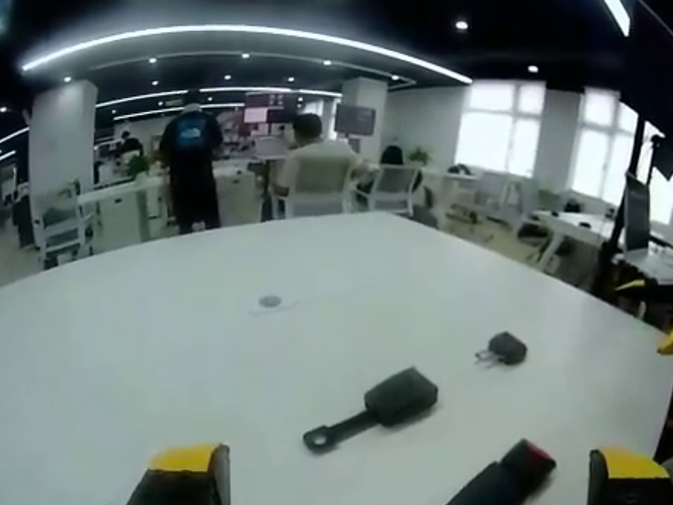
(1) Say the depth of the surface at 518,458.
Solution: 0.2 m
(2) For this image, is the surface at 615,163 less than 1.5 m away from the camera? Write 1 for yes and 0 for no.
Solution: 0
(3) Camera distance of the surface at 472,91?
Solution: 5.1 m
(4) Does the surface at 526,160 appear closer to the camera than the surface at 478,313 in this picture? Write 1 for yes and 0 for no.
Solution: 0
